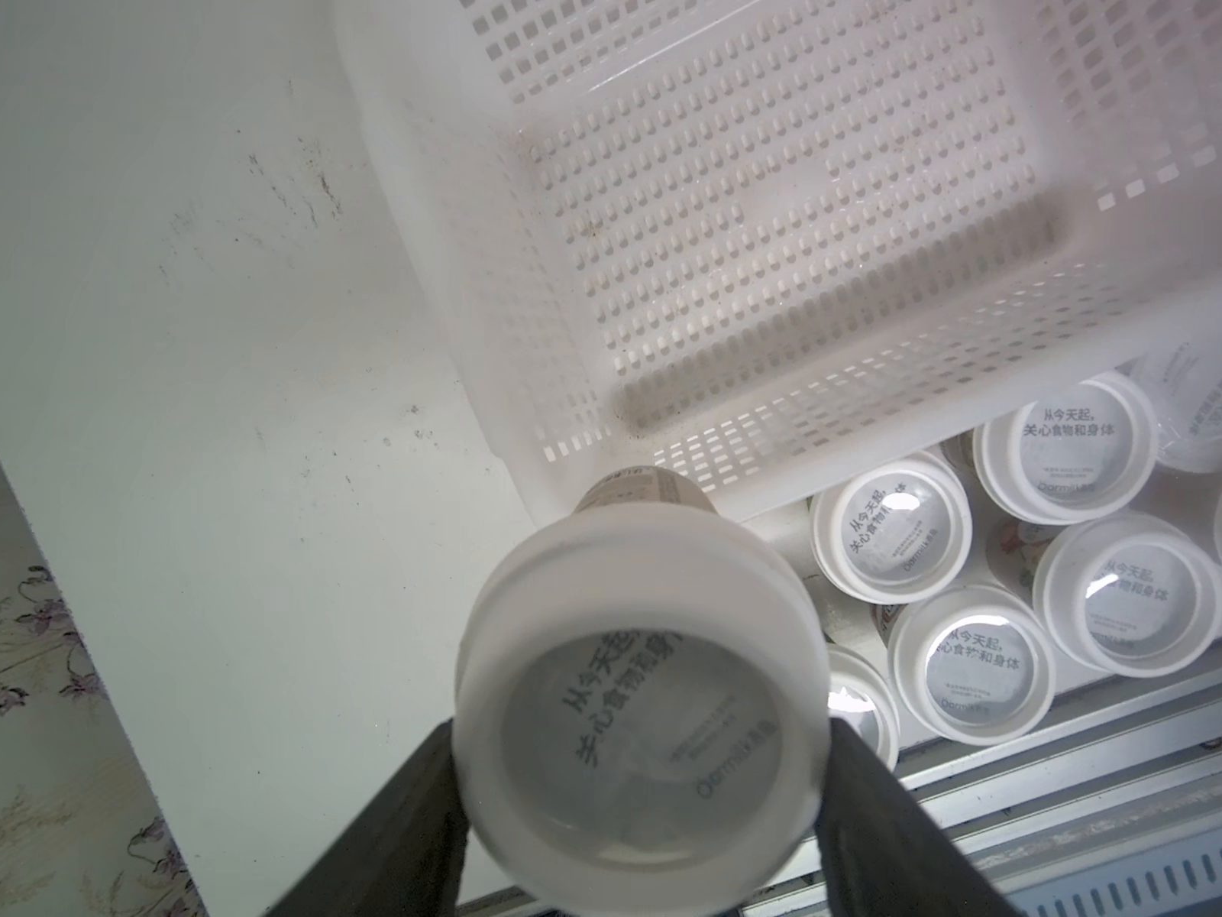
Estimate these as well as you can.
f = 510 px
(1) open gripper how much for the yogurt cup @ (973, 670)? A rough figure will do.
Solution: 7 cm
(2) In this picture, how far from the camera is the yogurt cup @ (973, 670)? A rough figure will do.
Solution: 25 cm
